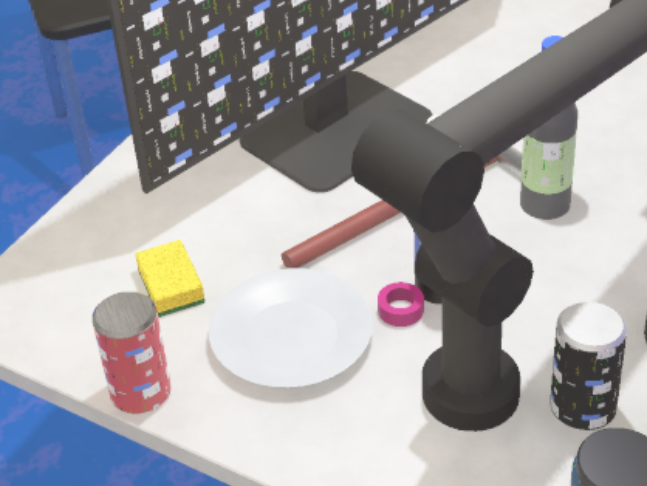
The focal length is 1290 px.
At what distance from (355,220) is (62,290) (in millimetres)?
353

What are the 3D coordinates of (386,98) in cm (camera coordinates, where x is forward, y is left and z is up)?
(173.9, -8.4, 19.5)

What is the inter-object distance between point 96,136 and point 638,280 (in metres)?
1.599

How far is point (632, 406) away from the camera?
133.8 cm

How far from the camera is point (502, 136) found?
3.717 feet

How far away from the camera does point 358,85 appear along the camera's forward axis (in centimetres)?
176.4

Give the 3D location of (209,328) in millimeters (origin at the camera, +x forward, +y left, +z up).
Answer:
(1424, 125, -94)

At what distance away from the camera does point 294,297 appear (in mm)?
1471

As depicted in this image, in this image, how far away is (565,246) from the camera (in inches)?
59.77

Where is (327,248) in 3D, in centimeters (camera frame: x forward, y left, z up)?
(151.7, -0.4, -0.6)

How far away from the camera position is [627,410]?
52.50 inches

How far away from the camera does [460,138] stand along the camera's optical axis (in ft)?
3.592

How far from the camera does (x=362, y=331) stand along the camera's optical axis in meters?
1.412

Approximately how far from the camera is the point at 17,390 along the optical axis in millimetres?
2261
